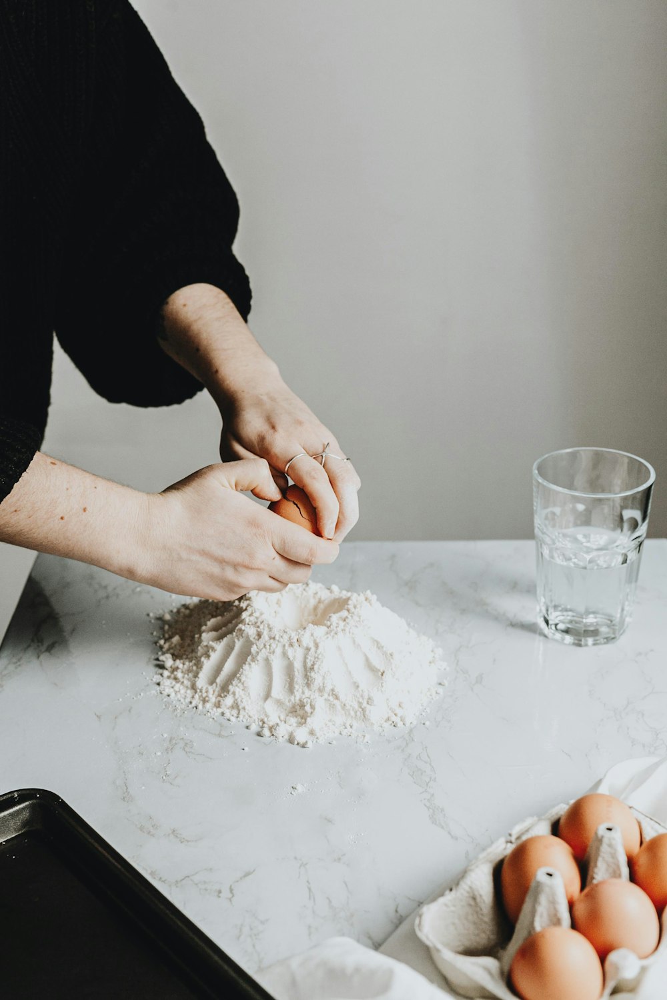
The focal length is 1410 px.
[request] Measure the clear glass tumbler for me, longest side. Report lengths in inches. Round it.
[reply] 6 inches
[request] 5.1 inches wide hole, the clear glass tumbler pass or not
[reply] Yes
[request] Is the brown egg at 528,867 more than 4.2 inches in width?
[reply] No
[request] What is the longest dimension of the pile of white flour? Report lengths in inches. Round it.
[reply] 8 inches
[request] Tell me how far into the scene the brown egg at 528,867 sits, measured from the camera. Report lengths in inches. Round it.
[reply] 30 inches
[request] How far do you reckon the clear glass tumbler at 589,540 is from the brown egg at 528,867? Report lengths in inches. Round it.
[reply] 14 inches
[request] What's the range from the camera to the clear glass tumbler? Report lengths in inches. Round it.
[reply] 41 inches
